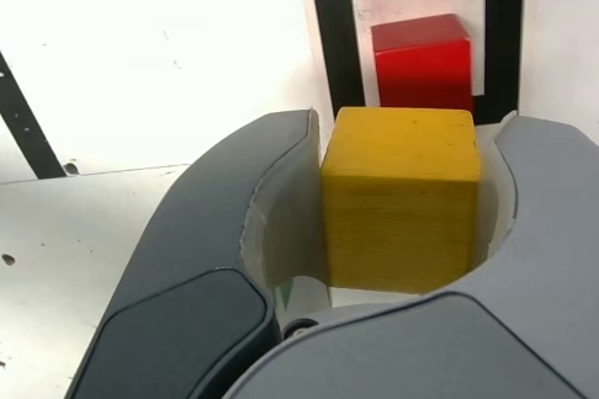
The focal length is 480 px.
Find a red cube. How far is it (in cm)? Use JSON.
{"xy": [423, 54], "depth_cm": 19.9}
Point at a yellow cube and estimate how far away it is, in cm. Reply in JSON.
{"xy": [401, 168], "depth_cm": 12.0}
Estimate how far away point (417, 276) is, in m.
0.126
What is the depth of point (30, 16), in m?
0.244
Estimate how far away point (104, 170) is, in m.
0.291
